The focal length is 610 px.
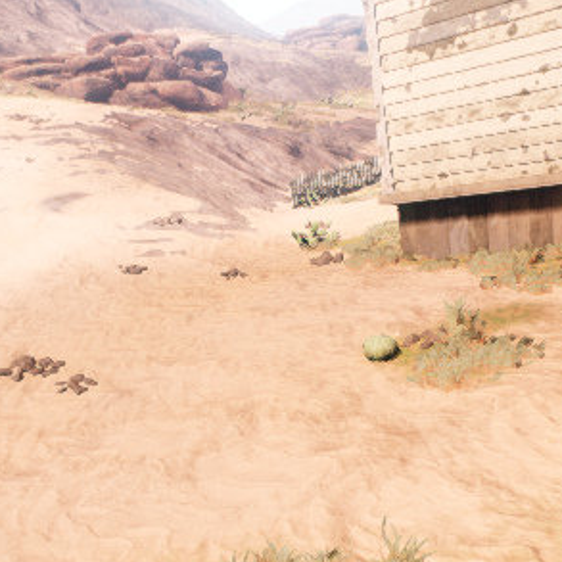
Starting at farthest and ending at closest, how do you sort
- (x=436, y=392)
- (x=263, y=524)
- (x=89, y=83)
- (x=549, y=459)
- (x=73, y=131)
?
(x=89, y=83) → (x=73, y=131) → (x=436, y=392) → (x=549, y=459) → (x=263, y=524)

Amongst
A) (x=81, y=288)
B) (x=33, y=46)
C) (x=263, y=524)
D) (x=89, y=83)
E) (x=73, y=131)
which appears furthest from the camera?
(x=33, y=46)

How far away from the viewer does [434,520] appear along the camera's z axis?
3160 millimetres

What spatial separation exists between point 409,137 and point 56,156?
1276 centimetres

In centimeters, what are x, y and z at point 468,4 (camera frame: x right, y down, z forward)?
(238, -340, 855)

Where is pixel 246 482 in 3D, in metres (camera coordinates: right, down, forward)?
(-0.23, 1.34, 3.88)

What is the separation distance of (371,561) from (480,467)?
3.56 ft

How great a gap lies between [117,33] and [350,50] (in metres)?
33.6

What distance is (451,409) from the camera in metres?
4.47

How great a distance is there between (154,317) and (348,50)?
63.9m

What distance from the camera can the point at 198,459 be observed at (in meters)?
4.34

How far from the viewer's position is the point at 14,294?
10.4m

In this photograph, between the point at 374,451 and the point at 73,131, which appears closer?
the point at 374,451

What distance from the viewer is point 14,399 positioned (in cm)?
630

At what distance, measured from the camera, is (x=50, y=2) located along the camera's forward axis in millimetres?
57163

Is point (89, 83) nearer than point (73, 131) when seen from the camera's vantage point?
No

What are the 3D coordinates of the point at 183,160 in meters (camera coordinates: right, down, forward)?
(-3.39, -3.95, 22.03)

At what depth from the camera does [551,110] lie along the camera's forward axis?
8.29m

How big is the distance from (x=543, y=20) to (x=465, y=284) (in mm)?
3287

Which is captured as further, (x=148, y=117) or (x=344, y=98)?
(x=344, y=98)

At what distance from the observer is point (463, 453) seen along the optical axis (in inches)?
147

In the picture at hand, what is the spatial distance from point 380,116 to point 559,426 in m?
6.46

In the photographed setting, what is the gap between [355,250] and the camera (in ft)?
35.4
